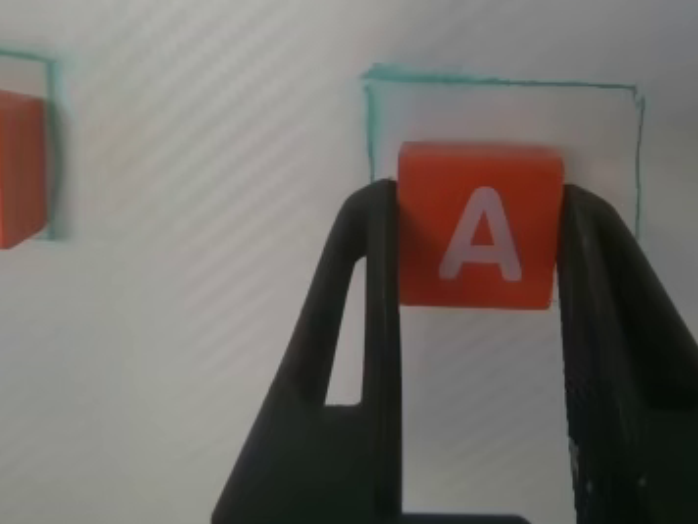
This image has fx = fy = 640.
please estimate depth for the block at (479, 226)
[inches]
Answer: 4.5 in
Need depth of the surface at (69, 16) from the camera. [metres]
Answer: 0.133 m
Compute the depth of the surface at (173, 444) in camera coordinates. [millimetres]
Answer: 172 mm
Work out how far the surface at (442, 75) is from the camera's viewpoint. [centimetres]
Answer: 12.7 cm
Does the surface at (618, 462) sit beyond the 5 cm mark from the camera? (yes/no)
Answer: yes
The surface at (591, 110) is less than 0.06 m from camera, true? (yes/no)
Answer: no
